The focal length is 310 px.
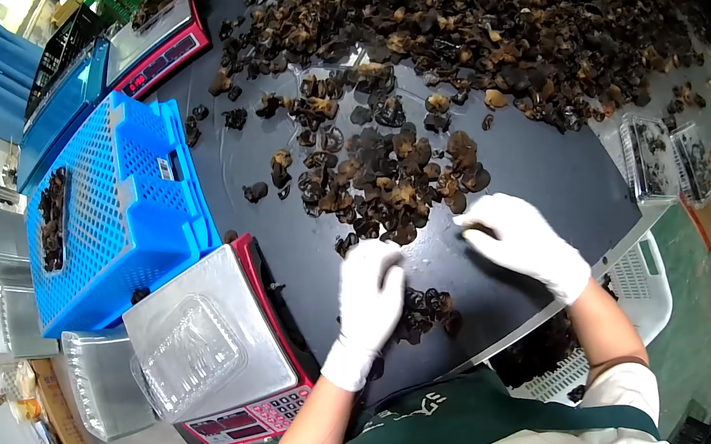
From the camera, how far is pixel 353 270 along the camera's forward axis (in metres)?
0.373

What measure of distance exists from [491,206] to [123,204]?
524 mm

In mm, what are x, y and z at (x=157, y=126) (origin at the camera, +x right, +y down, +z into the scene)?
(-405, -184, 523)

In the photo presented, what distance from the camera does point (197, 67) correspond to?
613mm

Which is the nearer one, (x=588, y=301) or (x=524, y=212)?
(x=588, y=301)

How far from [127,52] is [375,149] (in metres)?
0.708

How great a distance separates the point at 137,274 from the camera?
45.2cm

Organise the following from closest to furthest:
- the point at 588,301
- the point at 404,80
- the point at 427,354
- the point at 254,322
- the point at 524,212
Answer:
the point at 588,301 → the point at 524,212 → the point at 254,322 → the point at 427,354 → the point at 404,80

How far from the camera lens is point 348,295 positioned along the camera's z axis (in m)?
0.372

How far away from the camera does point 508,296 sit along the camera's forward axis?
43.2 cm

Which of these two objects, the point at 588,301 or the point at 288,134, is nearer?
the point at 588,301

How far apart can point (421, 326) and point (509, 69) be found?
0.434 meters

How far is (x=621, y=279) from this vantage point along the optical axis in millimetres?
735

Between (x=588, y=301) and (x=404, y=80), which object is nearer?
(x=588, y=301)

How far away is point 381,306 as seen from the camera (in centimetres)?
35.0

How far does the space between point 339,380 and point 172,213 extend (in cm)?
38.1

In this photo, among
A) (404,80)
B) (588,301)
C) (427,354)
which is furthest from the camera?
(404,80)

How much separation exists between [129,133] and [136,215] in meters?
0.179

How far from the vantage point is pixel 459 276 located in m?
0.451

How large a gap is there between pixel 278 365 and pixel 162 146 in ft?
1.561

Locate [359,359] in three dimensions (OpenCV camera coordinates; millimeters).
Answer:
(5, 158, 333)

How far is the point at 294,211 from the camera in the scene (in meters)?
0.512

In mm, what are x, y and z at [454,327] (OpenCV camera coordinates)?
(148, 161, 436)
